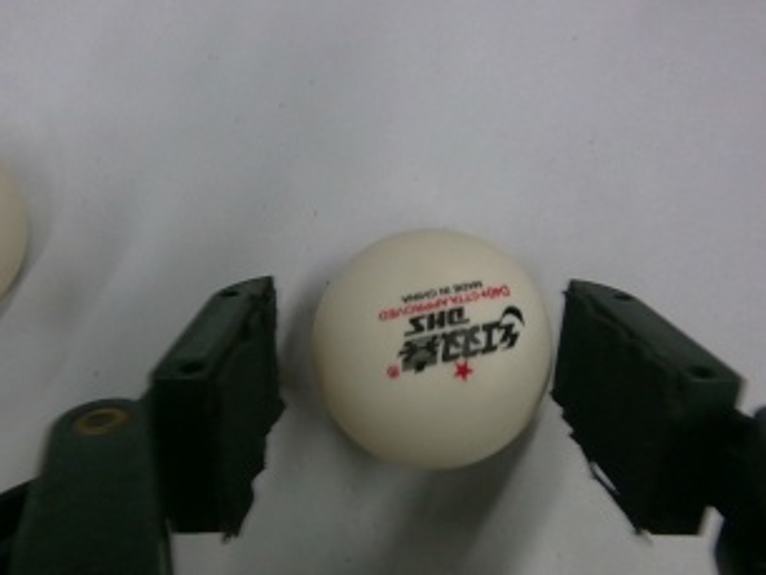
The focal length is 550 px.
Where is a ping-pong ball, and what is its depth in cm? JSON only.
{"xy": [430, 322], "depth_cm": 7.5}
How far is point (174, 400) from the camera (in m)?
0.06
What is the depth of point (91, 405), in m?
0.06
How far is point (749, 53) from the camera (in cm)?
13.2
